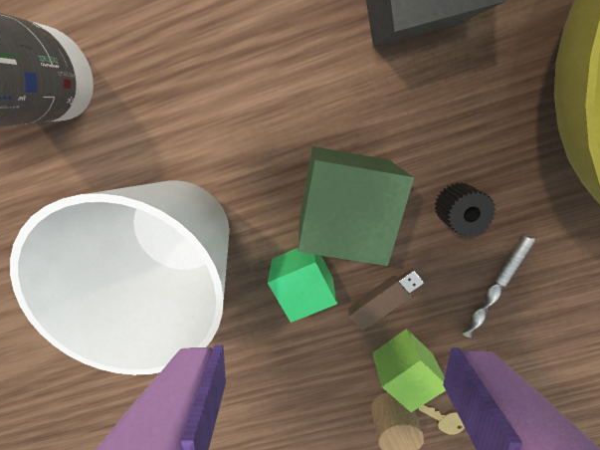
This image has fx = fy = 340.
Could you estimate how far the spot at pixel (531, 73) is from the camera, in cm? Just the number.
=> 18.1
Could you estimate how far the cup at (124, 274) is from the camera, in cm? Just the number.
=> 19.6
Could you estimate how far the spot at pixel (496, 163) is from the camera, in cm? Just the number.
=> 19.9
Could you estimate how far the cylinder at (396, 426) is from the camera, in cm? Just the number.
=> 23.5
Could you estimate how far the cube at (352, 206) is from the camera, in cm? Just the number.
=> 16.0
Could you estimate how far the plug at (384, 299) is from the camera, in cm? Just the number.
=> 22.1
